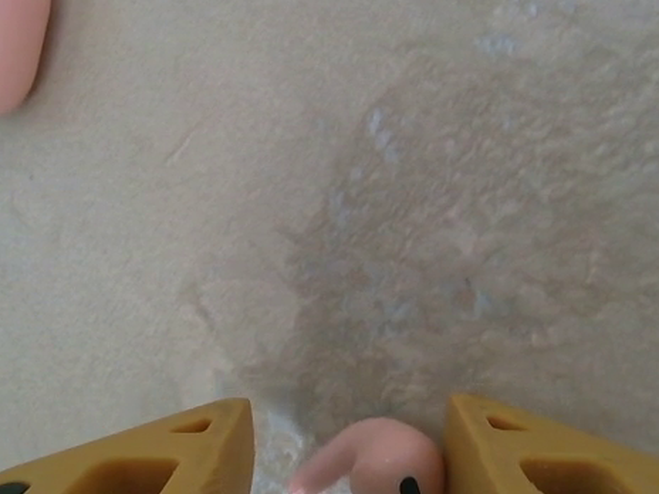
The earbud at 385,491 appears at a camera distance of 3 inches.
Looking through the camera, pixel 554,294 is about 4 inches away.
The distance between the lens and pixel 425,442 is 4 inches.
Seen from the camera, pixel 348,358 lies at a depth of 4 inches.
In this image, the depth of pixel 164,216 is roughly 5 inches.
